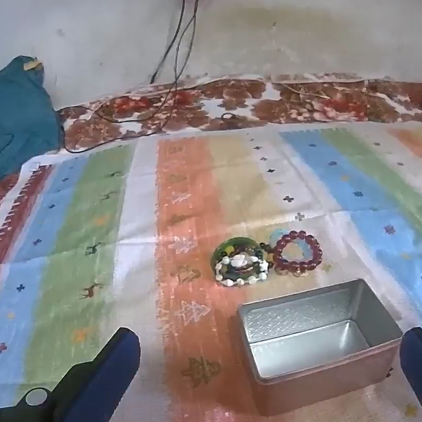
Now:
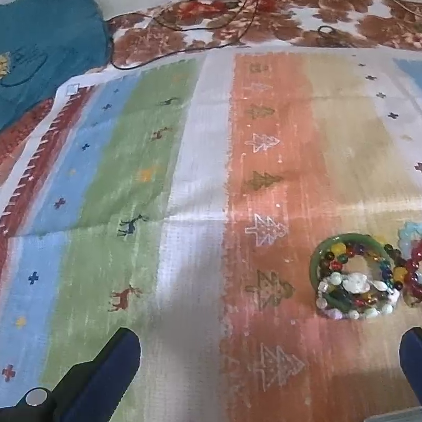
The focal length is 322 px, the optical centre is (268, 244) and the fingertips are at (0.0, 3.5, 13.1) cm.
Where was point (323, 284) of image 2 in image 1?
[218, 265]
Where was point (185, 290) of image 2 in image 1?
[131, 280]
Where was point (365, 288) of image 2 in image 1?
[244, 262]
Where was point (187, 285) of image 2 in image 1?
[133, 277]
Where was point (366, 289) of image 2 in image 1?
[245, 263]
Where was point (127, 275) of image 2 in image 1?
[92, 277]
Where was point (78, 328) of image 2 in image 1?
[57, 312]
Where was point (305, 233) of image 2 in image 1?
[208, 244]
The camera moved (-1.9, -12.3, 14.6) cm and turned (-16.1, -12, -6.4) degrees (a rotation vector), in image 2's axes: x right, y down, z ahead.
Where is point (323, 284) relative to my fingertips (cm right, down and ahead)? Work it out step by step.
Same point in image 1: (218, 265)
Lens distortion: small
Without the rotation = (218, 265) rotated by (16.1, 12, 6.4) degrees = (289, 171)
Disparity in y = 171 - 284 = -113 px
Pixels from centre = 171 - 244 = -73 px
Depth = (focal length * move down - pixels from centre * move ahead) / disparity = (322 * (-12.3) - (-73) * 14.6) / (-113) = (-3960.6 - (-1065.8)) / (-113) = -2894.8 / (-113) = 25.6 cm
Right of the camera ~ 4.5 cm
Down from the camera ~ 3.3 cm
From the fingertips = (right, down, depth) - fingertips = (4.5, 3.3, 25.6) - (0.0, 3.5, 13.1) = (4.5, -0.2, 12.5) cm
Is that point where the fingertips would close? no
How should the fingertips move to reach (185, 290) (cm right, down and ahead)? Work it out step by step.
Same point in image 1: (131, 280)
Lens distortion: significant, but it mostly cancels in the depth
Without the rotation = (131, 280) rotated by (16.1, 12, 6.4) degrees = (206, 178)
Disparity in y = 178 - 290 = -112 px
Pixels from centre = 178 - 244 = -66 px
Depth = (focal length * move down - pixels from centre * move ahead) / disparity = (322 * (-12.3) - (-66) * 14.6) / (-112) = (-3960.6 - (-963.6)) / (-112) = -2997 / (-112) = 26.8 cm
Right of the camera ~ -7.2 cm
Down from the camera ~ 4.0 cm
From the fingertips = (right, down, depth) - fingertips = (-7.2, 4.0, 26.8) - (0.0, 3.5, 13.1) = (-7.2, 0.5, 13.7) cm
Is that point where the fingertips would close? no
